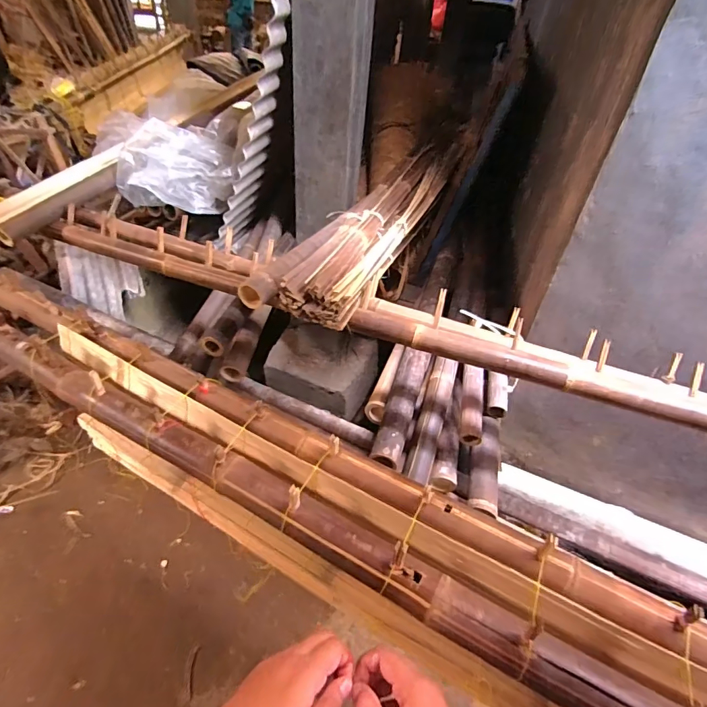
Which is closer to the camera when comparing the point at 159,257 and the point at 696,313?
the point at 696,313

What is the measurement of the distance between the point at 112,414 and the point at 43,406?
53.82 inches

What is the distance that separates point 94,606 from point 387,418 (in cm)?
107.7

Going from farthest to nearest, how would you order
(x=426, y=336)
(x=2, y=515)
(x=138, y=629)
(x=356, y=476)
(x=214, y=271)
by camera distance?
(x=2, y=515) → (x=138, y=629) → (x=214, y=271) → (x=426, y=336) → (x=356, y=476)

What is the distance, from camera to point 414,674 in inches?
16.84

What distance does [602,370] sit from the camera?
3.204 ft

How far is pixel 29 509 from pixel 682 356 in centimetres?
205.9

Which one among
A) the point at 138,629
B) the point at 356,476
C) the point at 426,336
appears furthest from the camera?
the point at 138,629

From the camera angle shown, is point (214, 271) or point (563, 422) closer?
point (214, 271)

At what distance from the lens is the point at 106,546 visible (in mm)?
1525

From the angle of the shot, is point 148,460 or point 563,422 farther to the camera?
point 563,422

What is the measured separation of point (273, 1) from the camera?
121.0cm

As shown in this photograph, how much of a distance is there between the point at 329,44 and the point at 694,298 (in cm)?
120.0

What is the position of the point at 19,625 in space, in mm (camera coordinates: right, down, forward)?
(-996, 809, 1344)

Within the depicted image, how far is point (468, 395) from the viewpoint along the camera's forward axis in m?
1.30

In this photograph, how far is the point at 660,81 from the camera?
795 mm

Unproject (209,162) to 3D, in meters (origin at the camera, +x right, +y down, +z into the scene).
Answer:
(-0.549, -0.735, 1.641)

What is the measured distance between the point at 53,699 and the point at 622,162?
195.9cm

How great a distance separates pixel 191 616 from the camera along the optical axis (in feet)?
4.59

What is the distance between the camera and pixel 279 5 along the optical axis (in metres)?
1.22

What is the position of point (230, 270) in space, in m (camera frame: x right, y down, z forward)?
(-0.368, -0.250, 1.298)

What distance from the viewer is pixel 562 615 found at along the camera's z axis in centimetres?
63.6

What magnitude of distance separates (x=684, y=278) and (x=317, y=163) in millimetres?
1139
